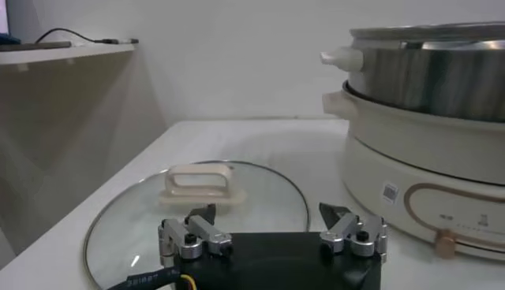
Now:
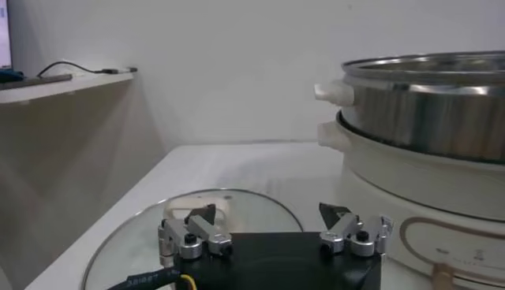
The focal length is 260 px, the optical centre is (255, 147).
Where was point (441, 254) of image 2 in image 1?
[445, 220]
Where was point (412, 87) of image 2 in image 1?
[425, 44]
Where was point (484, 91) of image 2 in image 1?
[503, 45]
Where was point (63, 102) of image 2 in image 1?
[63, 73]
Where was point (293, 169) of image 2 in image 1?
[295, 143]
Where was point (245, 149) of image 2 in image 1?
[247, 124]
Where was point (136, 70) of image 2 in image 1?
[137, 42]
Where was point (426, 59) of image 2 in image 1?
hidden
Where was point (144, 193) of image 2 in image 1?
[145, 163]
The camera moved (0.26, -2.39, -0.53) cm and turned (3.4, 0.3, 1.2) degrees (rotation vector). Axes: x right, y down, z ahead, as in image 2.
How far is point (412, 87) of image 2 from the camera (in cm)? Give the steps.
Same point in image 1: (425, 44)
Lens distortion: small
Corrected for the turn = (425, 44) rotated by (-3.4, -0.3, -1.2) degrees = (417, 58)
Shift in y = 58 - 87 = -29 px
Pixels from centre = 58 - 147 = -89 px
Depth = (focal length * move down - pixels from centre * move ahead) / shift = (260 * (-2.39) - (-89) * (-0.53)) / (-29) = (-621.4 - 47.17) / (-29) = -668.57 / (-29) = 23.1 cm
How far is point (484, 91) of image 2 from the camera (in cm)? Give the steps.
Same point in image 1: (503, 45)
Lens distortion: small
Corrected for the turn = (503, 45) rotated by (-3.4, -0.3, -1.2) degrees = (493, 58)
Shift in y = 58 - 91 = -33 px
Pixels from centre = 58 - 147 = -89 px
Depth = (focal length * move down - pixels from centre * move ahead) / shift = (260 * (-2.39) - (-89) * (-0.53)) / (-33) = (-621.4 - 47.17) / (-33) = -668.57 / (-33) = 20.3 cm
